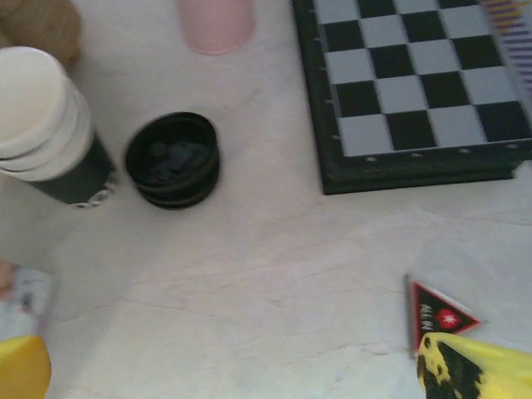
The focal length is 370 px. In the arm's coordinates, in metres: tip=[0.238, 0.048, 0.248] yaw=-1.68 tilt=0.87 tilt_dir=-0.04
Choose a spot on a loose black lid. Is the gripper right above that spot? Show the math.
Loose black lid: at (172, 160)
Where the gripper would land: (254, 370)
Error right in the image ≈ -0.071 m
Error up in the image ≈ 0.185 m
Image right, in the arm's axes = (cos(yaw), sin(yaw)) = (cos(-1.68), sin(-1.68)) = (-0.109, -0.994)
Image up, in the arm's axes = (-sin(yaw), cos(yaw)) = (0.994, -0.109)
Move = error right × image right + error up × image up = -0.071 × (-0.109, -0.994) + 0.185 × (0.994, -0.109) = (0.192, 0.050) m
Goal = tip + move = (0.238, 0.048) + (0.192, 0.050) = (0.430, 0.098) m
Length of the move = √(0.192² + 0.050²) = 0.198 m
Lined up (within 0.02 m)? 0.198 ≥ 0.02, so no
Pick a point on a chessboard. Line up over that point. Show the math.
Chessboard: at (420, 73)
Where the gripper would land: (254, 370)
Error right in the image ≈ 0.168 m
Error up in the image ≈ 0.259 m
Image right, in the arm's axes = (cos(yaw), sin(yaw)) = (cos(-1.68), sin(-1.68)) = (-0.109, -0.994)
Image up, in the arm's axes = (-sin(yaw), cos(yaw)) = (0.994, -0.109)
Move = error right × image right + error up × image up = 0.168 × (-0.109, -0.994) + 0.259 × (0.994, -0.109) = (0.239, -0.195) m
Goal = tip + move = (0.238, 0.048) + (0.239, -0.195) = (0.477, -0.147) m
Length of the move = √(0.239² + (-0.195)²) = 0.308 m
Lined up before moving (within 0.02 m)? 0.308 ≥ 0.02, so no
